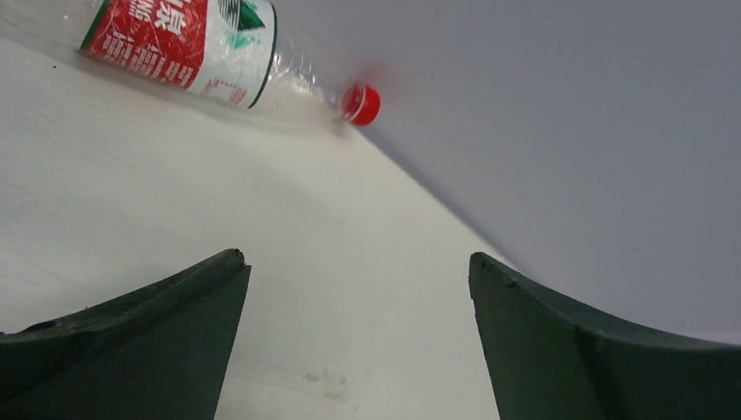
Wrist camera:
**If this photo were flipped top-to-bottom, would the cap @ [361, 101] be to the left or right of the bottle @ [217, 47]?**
right

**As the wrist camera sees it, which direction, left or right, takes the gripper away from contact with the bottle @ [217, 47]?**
right

